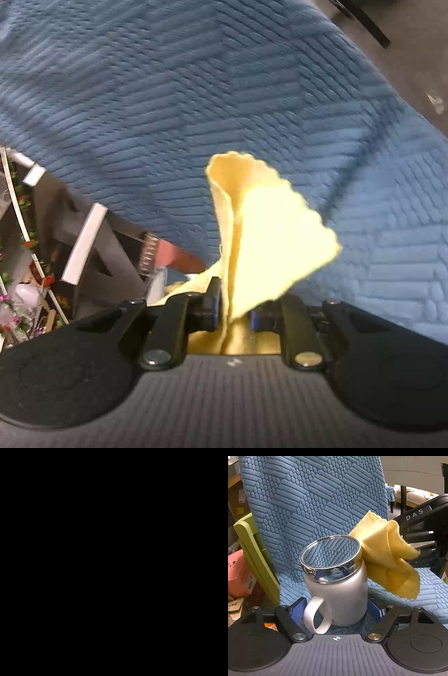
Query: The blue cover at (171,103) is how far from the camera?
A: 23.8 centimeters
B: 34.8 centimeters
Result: A
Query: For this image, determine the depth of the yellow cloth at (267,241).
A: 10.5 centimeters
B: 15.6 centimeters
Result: A
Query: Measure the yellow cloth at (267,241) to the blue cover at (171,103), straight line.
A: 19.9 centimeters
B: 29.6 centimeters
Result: A
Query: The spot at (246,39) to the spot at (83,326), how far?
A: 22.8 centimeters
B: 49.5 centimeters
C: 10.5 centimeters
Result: A
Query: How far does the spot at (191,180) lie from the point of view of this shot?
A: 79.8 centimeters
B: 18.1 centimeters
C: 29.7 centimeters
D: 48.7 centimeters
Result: C
